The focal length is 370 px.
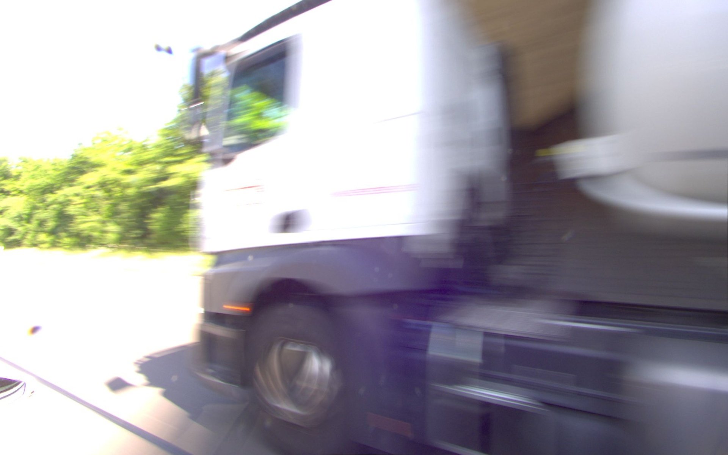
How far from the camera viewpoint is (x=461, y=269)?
1849mm

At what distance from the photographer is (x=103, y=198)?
98.6 feet

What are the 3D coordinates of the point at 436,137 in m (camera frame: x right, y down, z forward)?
(0.39, -0.51, 2.03)

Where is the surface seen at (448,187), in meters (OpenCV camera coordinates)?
(0.45, -0.24, 1.99)

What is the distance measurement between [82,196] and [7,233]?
13.1 m

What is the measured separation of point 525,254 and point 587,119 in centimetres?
229

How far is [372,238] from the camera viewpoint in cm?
224

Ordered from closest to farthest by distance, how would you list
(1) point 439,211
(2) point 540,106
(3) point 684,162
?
1. (2) point 540,106
2. (1) point 439,211
3. (3) point 684,162

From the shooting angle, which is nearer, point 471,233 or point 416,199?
point 471,233

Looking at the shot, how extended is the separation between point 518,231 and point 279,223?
1.64 meters

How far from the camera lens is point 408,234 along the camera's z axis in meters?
2.13

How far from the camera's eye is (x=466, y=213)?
6.42 feet

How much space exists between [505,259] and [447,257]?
0.28 metres

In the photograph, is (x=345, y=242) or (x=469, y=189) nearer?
(x=469, y=189)

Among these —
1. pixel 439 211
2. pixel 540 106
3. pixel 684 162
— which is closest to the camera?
pixel 540 106

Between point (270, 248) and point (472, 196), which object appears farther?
point (270, 248)

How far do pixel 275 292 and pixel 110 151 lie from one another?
122 ft

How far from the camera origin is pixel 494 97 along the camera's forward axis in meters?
1.86

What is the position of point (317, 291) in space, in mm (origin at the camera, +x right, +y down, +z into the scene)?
(-294, 341, 2318)

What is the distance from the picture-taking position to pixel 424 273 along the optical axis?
1910 millimetres

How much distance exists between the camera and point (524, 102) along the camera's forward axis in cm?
179

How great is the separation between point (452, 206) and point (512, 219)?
0.31 metres

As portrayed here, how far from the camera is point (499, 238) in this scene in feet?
6.08
